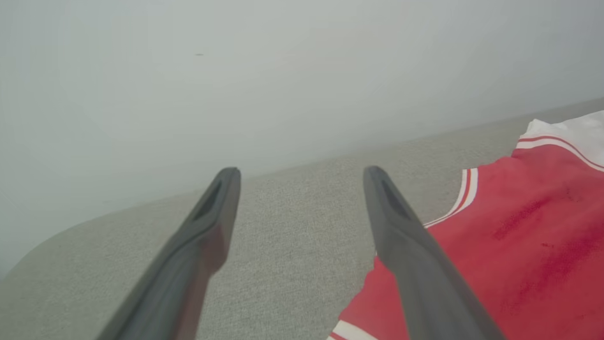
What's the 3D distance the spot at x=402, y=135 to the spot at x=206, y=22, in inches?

15.8 inches

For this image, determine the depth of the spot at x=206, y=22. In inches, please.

18.7 inches

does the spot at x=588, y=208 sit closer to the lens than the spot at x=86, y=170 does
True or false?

true

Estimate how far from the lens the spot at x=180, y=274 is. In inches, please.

2.8 inches

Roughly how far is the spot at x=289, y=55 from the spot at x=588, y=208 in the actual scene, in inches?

17.1 inches

